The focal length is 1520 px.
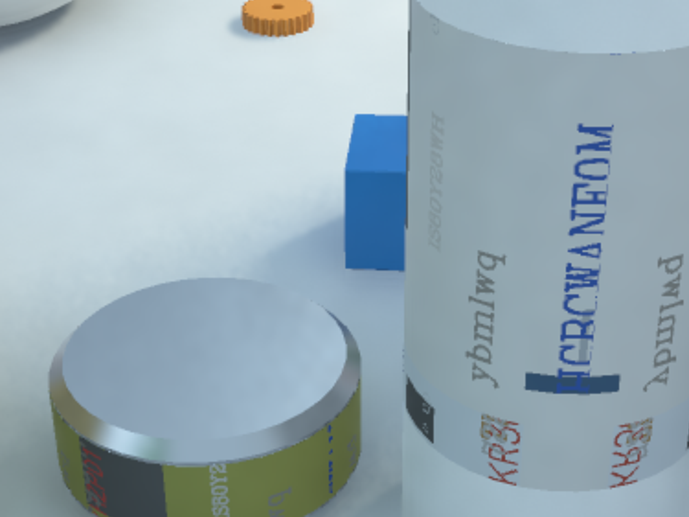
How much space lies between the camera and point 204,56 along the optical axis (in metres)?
0.669

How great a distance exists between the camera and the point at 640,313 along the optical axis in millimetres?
331

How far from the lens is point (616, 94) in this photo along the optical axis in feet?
0.990

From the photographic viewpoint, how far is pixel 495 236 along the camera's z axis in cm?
32.5

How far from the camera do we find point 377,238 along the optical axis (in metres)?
0.508

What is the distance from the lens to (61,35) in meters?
0.690
